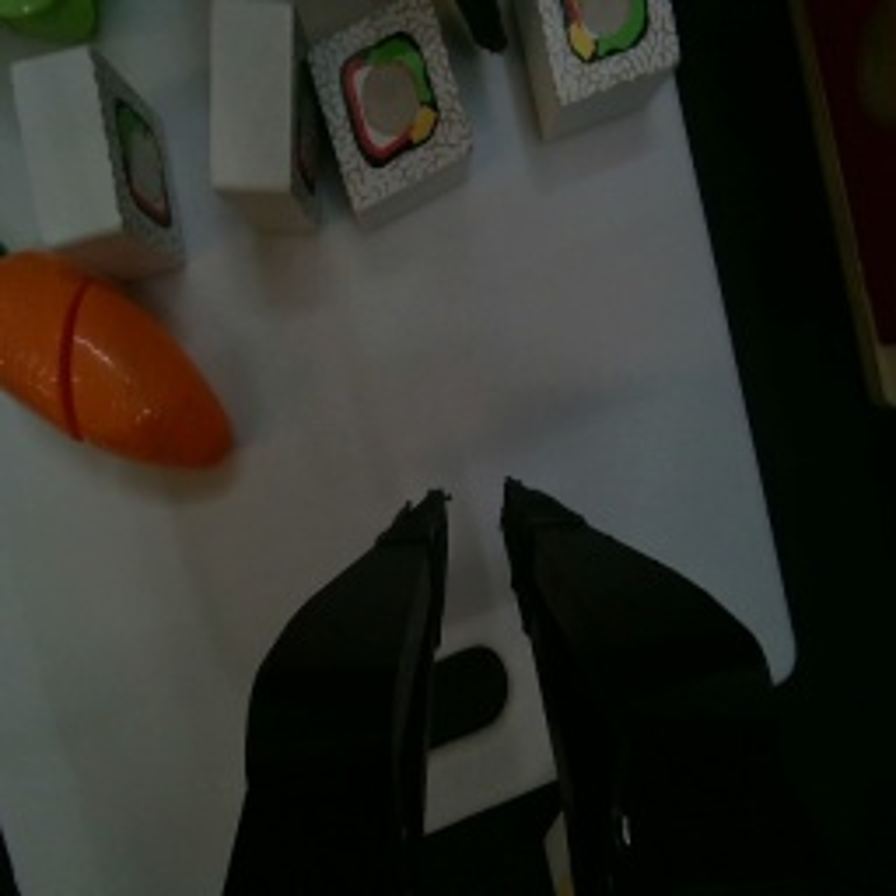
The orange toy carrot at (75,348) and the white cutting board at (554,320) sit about 15 cm from each other.
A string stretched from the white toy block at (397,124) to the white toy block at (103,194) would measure 8 cm.
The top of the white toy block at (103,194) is 3 cm above the table.
